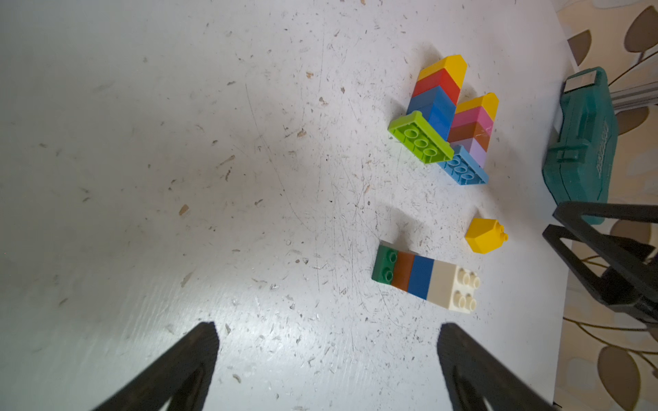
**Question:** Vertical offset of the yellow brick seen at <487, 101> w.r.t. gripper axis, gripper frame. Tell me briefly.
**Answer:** Approximately 69 millimetres up.

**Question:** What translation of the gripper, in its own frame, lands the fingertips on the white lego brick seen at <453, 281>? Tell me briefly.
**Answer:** It's 93 millimetres right, 35 millimetres down and 64 millimetres forward.

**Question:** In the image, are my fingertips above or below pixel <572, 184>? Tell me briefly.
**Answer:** The fingertips appear below pixel <572, 184> in the image.

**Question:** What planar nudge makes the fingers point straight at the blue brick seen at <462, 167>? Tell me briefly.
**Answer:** Move 152 millimetres right and 8 millimetres up.

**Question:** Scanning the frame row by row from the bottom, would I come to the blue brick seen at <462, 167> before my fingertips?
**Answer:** No.

